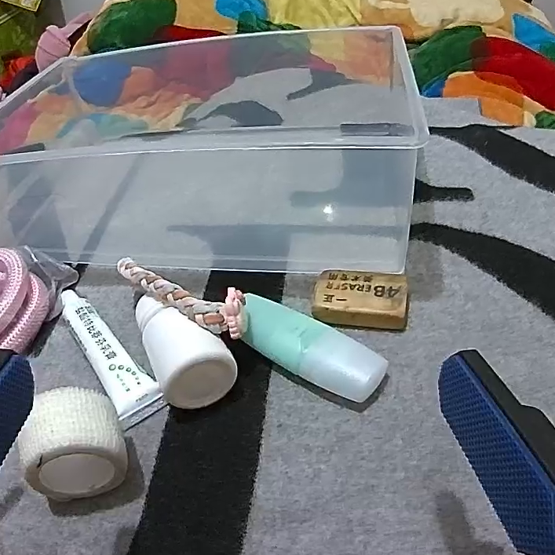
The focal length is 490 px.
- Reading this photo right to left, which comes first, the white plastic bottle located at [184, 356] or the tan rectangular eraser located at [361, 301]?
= the tan rectangular eraser
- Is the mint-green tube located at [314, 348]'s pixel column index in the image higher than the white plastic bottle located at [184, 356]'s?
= yes
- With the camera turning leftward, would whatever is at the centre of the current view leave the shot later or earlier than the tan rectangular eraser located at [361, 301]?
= later
